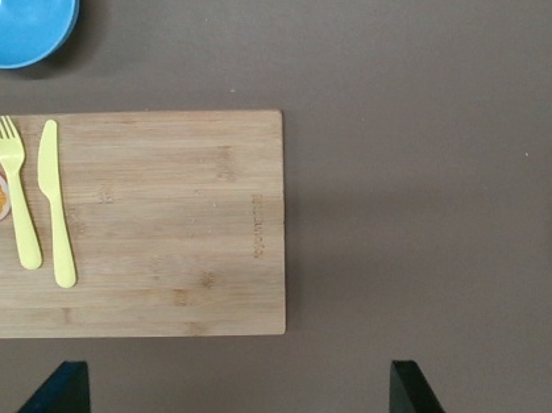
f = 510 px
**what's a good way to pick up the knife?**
grip it by the handle

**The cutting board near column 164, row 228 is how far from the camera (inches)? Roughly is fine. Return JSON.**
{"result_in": 21}

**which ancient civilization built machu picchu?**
the inca built machu picchu.

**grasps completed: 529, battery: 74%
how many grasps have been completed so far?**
529 grasps

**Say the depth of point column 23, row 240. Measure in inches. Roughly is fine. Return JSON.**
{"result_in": 21}

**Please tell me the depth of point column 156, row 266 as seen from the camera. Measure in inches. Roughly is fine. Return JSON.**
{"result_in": 21}

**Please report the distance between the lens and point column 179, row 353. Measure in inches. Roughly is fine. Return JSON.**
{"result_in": 23}

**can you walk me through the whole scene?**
a wooden board lies on a plain grey-brown surface, with a pale yellow fork and knife side by side on its left part. a blue round dish is partly visible in the top left corner, and two dark gripper fingers poke in at the bottom. the right side of the surface is mostly empty.

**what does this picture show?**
it shows a yellow fork and knife on a wooden board, with part of a blue dish nearby and dark gripper tips at the bottom edge.

